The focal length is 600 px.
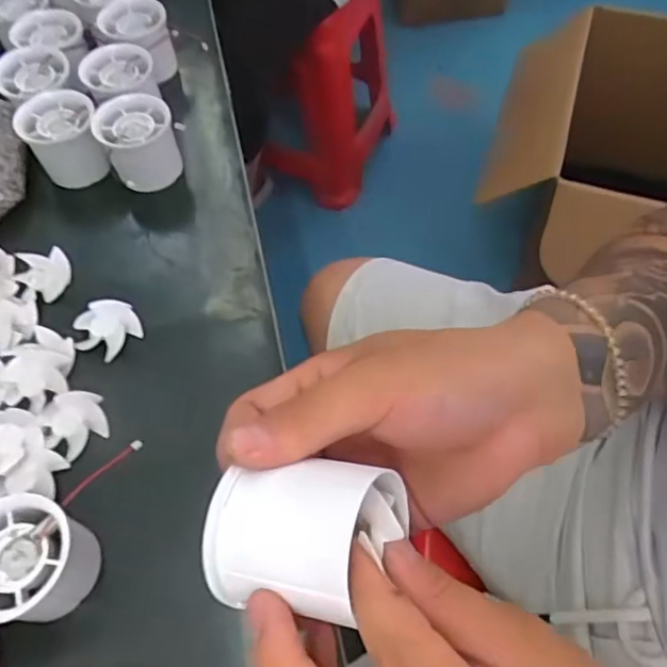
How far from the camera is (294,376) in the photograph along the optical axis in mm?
257

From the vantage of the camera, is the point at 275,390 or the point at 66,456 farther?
the point at 66,456

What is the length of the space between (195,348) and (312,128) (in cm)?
103.5

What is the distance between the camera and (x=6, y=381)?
0.383m

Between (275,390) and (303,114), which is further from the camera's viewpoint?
(303,114)

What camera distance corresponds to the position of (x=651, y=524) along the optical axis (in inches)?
13.87

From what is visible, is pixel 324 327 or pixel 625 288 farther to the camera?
pixel 324 327

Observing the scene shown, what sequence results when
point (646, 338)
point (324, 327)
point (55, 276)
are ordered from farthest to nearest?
point (324, 327)
point (55, 276)
point (646, 338)

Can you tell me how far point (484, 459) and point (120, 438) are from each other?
274 mm

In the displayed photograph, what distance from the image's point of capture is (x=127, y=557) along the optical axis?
41.1 centimetres

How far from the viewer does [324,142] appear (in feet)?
4.525

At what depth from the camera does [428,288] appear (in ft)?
2.012

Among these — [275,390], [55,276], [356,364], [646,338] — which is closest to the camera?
[356,364]

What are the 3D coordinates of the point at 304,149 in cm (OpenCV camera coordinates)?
(-6.7, -43.4, 138.3)

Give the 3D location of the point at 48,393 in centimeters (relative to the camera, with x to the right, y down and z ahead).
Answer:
(-17.4, 3.6, 38.4)

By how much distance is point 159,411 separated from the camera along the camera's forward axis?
0.427 m

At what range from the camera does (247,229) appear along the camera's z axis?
448mm

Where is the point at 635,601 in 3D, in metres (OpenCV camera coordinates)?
(0.180, 0.158, 0.355)

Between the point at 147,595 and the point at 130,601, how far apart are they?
1.1 centimetres

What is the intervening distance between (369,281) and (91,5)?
1.166 ft

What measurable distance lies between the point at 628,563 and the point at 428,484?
205 mm

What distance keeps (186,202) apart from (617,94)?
99.5cm

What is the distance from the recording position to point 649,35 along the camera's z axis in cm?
105.7
